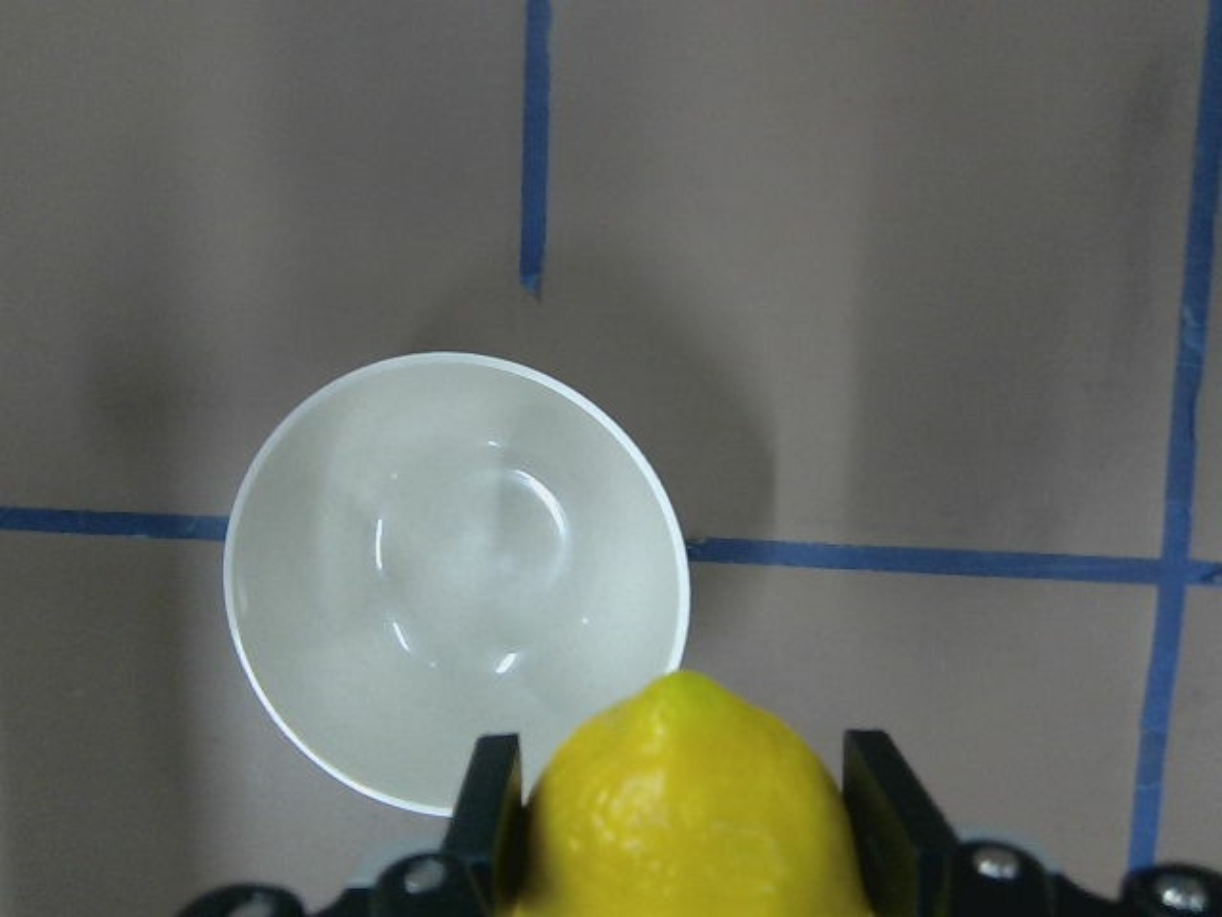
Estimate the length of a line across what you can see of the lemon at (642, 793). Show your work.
Actual span ~ 5.1 cm
Edges: (533, 793), (839, 793)
Span in pixels = 839 - 533 = 306 px
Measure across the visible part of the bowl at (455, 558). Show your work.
Actual span ~ 15.1 cm
Edges: (269, 712), (620, 429)
Span in pixels = sqrt((620 - 269)**2 + (712 - 429)**2) = 451 px
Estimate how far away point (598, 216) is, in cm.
33.4
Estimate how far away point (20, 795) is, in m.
0.384
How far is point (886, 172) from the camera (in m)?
0.323
